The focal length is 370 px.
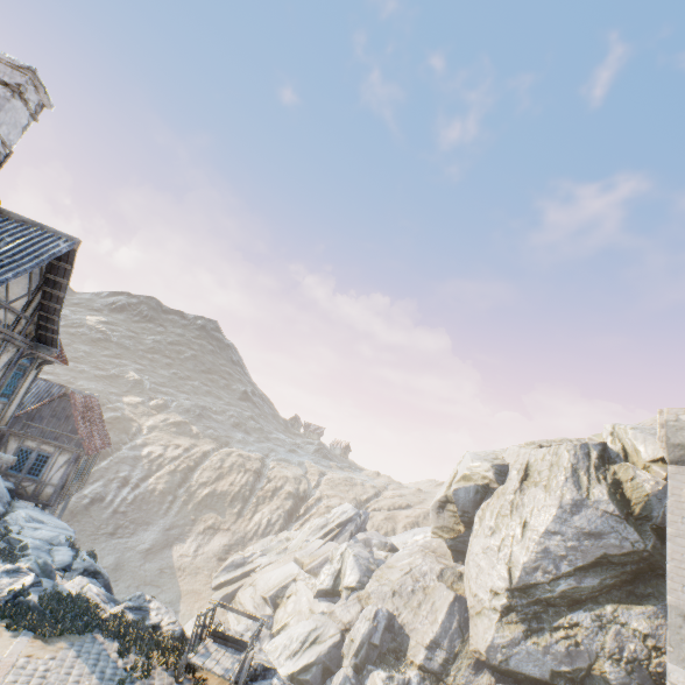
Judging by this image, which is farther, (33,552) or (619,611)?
(619,611)

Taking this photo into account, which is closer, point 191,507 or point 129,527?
point 129,527

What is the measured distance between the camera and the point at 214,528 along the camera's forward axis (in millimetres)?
45391

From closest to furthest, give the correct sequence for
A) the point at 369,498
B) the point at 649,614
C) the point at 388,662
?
the point at 649,614 < the point at 388,662 < the point at 369,498

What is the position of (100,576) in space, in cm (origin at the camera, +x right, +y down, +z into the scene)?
(-940, 906, 1436)

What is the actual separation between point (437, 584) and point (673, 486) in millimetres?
17470

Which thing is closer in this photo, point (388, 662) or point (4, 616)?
point (4, 616)

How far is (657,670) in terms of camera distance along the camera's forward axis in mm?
18615

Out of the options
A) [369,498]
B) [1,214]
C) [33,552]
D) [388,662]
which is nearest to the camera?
[1,214]

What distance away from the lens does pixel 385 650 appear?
2585cm

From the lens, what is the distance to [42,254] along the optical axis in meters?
9.27

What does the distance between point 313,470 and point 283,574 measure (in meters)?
35.3

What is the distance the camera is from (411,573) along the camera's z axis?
30803 millimetres

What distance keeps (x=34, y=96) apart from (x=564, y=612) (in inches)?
1322

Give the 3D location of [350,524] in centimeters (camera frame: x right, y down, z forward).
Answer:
(74, 1967, 4063)

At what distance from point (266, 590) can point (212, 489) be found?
19.9 m

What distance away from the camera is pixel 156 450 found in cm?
5575

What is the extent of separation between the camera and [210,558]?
133 ft

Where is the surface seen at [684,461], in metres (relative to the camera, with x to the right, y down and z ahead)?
(17.40, 6.09, 19.66)

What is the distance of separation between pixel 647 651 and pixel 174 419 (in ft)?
221

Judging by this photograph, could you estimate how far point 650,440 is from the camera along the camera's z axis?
80.5 ft

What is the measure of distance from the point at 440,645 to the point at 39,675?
24041 millimetres

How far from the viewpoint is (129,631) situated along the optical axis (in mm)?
11173
